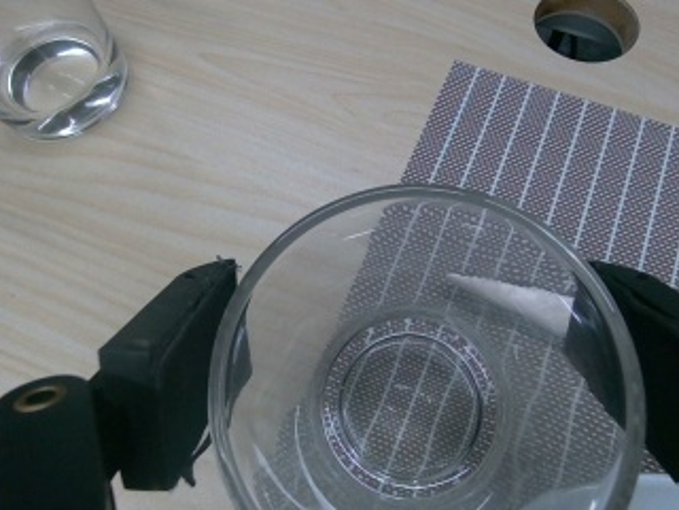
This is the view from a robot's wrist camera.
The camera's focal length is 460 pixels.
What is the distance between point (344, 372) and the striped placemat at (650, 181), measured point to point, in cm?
Estimated: 15.0 centimeters.
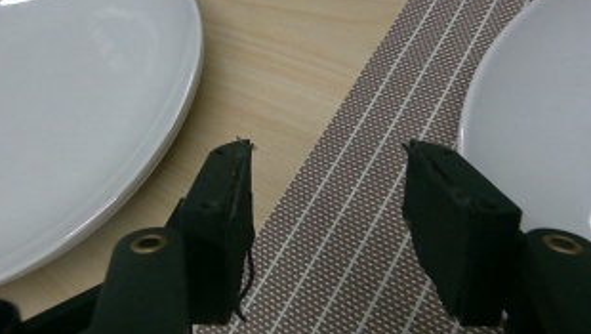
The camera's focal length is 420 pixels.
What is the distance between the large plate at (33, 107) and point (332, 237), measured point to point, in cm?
Estimated: 18.6 centimeters.
